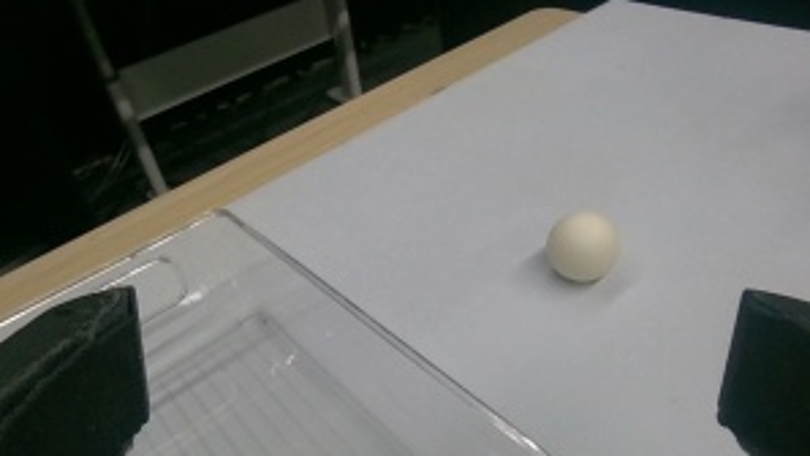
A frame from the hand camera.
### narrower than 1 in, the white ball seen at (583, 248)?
No

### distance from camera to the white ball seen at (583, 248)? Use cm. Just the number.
32.3

